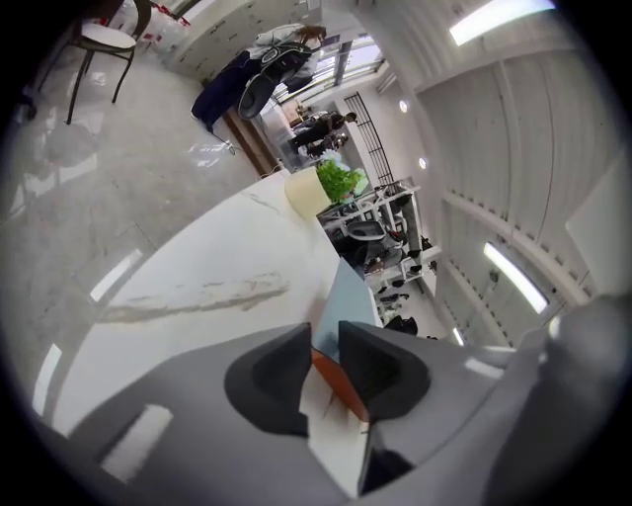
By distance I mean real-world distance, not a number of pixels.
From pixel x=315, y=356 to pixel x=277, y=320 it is 7.0 centimeters.
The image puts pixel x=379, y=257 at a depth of 176.3 centimeters.
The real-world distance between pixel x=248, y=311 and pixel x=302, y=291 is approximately 11.0 centimeters.
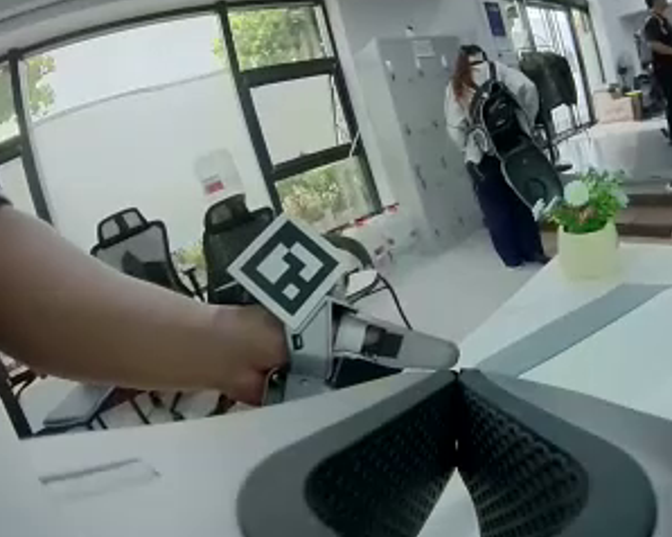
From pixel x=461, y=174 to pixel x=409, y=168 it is 55.2 centimeters.
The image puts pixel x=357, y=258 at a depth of 198.7 centimeters.
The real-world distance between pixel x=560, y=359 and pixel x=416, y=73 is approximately 284.4 centimeters.
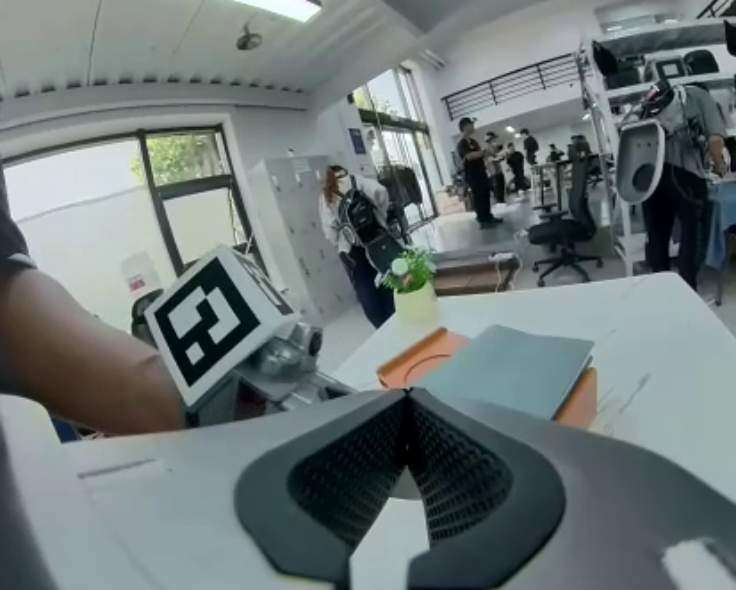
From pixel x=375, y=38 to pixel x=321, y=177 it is 173.0 centimeters.
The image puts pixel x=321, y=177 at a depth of 304.5 centimeters.
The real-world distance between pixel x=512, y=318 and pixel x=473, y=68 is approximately 731.2 centimeters.
